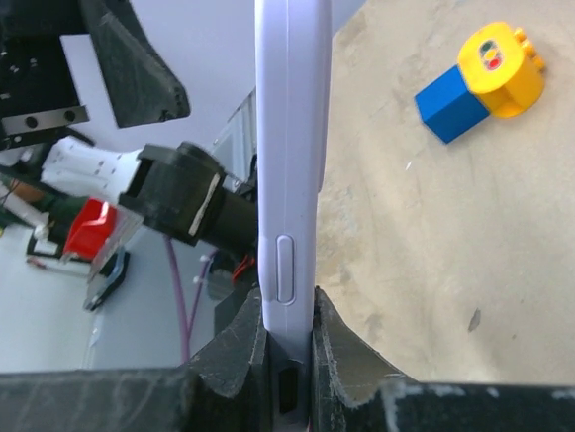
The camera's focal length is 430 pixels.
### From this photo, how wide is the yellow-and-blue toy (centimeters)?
5.5 cm

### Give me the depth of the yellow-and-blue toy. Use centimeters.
27.5 cm

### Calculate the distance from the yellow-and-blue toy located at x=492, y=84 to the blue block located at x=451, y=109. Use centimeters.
3.3 cm

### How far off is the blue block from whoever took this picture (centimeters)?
30.3 cm

